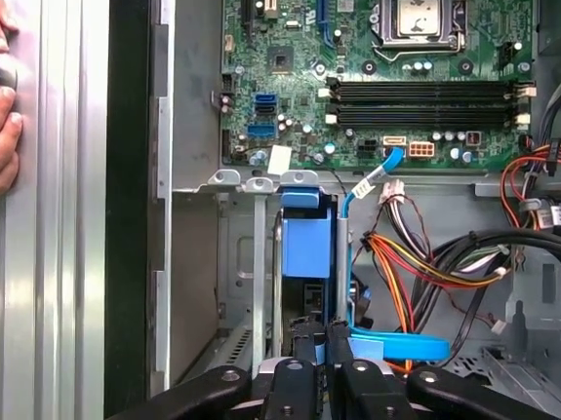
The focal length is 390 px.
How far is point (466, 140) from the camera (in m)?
0.30
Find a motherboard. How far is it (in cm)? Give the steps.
Position in the image: (359, 54)
Opposite edges: (222, 61), (532, 61)
Apparent size = 532 - 222 = 310 px
Actual size: about 24.8 cm
Distance = focal length * actual size / apparent size = 390 * 24.8 / 310 = 31.2 cm
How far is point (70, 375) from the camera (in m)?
0.35
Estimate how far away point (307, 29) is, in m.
0.32
